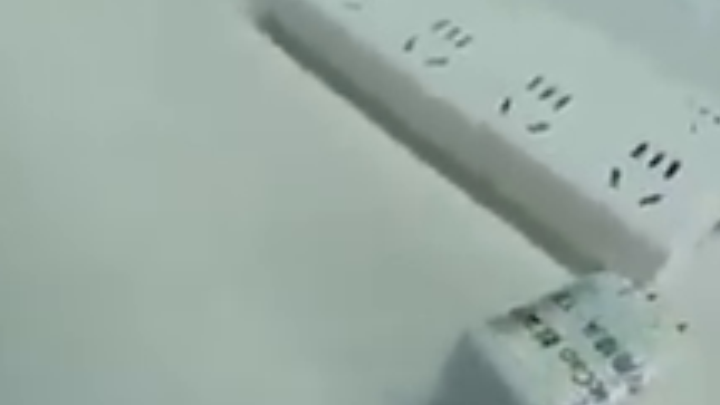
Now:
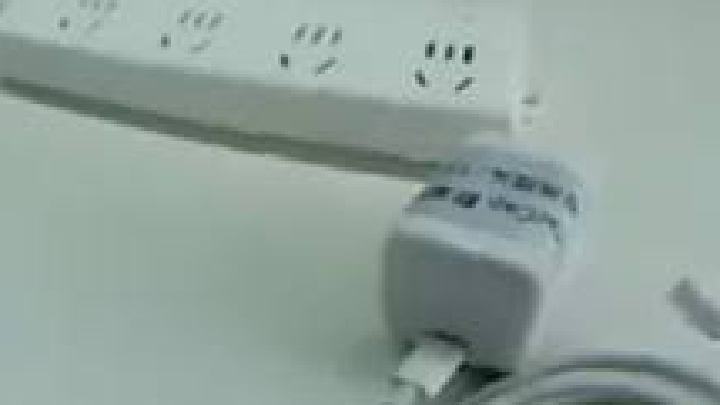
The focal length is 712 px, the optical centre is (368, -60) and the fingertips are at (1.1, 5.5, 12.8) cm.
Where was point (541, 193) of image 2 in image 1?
[614, 362]
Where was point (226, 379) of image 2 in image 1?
[285, 377]
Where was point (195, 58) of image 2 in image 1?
[429, 73]
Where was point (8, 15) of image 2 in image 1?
out of view
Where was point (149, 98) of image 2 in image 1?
[381, 90]
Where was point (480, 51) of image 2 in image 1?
[683, 171]
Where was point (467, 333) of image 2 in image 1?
out of view
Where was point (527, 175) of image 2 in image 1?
[615, 339]
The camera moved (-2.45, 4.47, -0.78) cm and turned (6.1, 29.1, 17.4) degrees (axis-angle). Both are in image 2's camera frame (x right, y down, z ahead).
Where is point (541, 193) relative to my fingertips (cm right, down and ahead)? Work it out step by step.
Same point in image 1: (614, 362)
Lens distortion: too large to triangulate
Depth by eye ≈ 14.7 cm
Right of the camera ≈ 3.8 cm
Down from the camera ≈ 5.6 cm
Offset = (right, down, depth) - fingertips = (3.8, 5.6, 14.7) - (1.1, 5.5, 12.8) = (2.7, 0.1, 1.9) cm
Would closing now pinch that exact spot? no
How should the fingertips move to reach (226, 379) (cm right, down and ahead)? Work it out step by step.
Same point in image 1: (285, 377)
Lens distortion: noticeable, but triangulation still works here
Corrected for the turn = (285, 377) rotated by (-6.1, -29.1, -17.4) degrees = (39, 645)
Shift in y = 645 - 379 = 266 px
Pixels from centre = 645 - (-60) = 705 px
Depth = (focal length · move down - pixels from centre · move ahead) / shift = (712 · 4.47 - 705 · (-0.78)) / 266 = (3182.64 - (-549.9)) / 266 = 3732.54 / 266 = 14.0 cm
Right of the camera ≈ -3.3 cm
Down from the camera ≈ 10.2 cm
Offset = (right, down, depth) - fingertips = (-3.3, 10.2, 14.0) - (1.1, 5.5, 12.8) = (-4.4, 4.7, 1.2) cm
Would closing now pinch that exact spot? no
